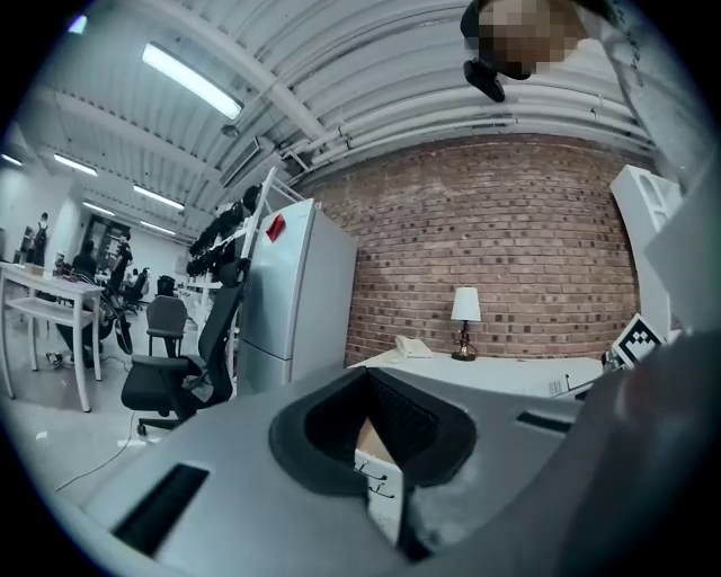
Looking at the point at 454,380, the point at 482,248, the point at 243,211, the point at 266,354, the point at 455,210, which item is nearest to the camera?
the point at 454,380

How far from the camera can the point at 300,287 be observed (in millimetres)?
795

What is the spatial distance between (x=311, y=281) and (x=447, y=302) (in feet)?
2.64

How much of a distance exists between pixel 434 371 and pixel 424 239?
2.806 feet

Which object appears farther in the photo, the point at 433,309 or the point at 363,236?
the point at 363,236

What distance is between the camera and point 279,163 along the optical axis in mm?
1645

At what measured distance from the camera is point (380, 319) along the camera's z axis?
3.792 feet

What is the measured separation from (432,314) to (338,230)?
798mm

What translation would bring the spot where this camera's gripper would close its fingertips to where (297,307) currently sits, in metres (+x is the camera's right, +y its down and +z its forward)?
(-0.322, 0.051, 0.676)

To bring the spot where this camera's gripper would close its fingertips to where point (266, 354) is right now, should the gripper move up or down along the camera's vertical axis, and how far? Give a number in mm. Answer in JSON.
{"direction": "down", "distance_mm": 296}

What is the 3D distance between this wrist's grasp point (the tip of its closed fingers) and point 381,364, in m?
0.60

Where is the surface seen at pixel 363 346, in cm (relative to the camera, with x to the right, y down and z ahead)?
(0.2, 43.7, 117.2)

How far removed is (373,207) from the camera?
137.3 cm

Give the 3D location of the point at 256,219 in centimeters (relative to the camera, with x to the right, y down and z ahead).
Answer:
(-75.6, -47.1, 104.3)

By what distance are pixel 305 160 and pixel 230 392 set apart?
2191mm

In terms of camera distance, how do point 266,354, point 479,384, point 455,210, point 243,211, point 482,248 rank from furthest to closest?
point 243,211 → point 455,210 → point 482,248 → point 266,354 → point 479,384

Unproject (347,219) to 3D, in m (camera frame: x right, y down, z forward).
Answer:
(-0.141, -0.606, 1.484)

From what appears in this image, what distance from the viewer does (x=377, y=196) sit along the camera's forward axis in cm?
137.6

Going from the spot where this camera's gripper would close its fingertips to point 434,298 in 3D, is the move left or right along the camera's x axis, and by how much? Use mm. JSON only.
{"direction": "right", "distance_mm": 438}

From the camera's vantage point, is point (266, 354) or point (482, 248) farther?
point (482, 248)

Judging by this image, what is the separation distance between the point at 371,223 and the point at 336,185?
0.75 m

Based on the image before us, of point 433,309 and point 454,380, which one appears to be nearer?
point 454,380

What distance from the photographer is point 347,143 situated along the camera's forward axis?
1343mm

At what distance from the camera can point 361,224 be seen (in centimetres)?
139.7

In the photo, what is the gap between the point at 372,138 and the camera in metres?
1.24

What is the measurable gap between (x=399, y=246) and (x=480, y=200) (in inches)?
26.49

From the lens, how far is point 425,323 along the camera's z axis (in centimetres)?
101.0
